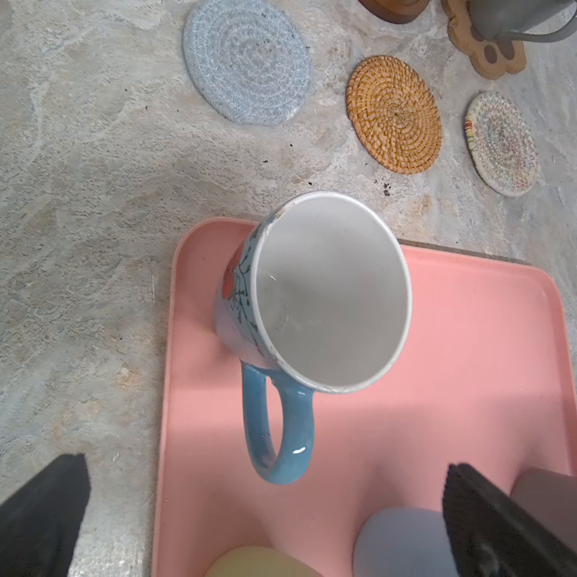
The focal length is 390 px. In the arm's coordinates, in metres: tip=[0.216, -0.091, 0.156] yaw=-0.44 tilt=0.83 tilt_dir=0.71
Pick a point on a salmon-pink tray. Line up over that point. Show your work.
Salmon-pink tray: pixel (473, 398)
Going straight down, the gripper lands at: (154, 413)
Gap right in the picture ≈ 0.262 m
Gap up in the picture ≈ 0.000 m
Picture right, in the arm's axes = (cos(yaw), sin(yaw)) = (cos(-0.44), sin(-0.44)) = (0.905, -0.426)
Picture up, in the arm's axes = (-sin(yaw), cos(yaw)) = (0.426, 0.905)
Move = gap right × picture right + gap up × picture up = 0.262 × (0.905, -0.426) + 0.000 × (0.426, 0.905) = (0.237, -0.112) m
Goal = tip + move = (0.216, -0.091) + (0.237, -0.112) = (0.453, -0.203) m
Length of the move = √(0.237² + (-0.112)²) = 0.262 m
Lined up before the move (within 0.02 m)? 0.262 ≥ 0.02, so no
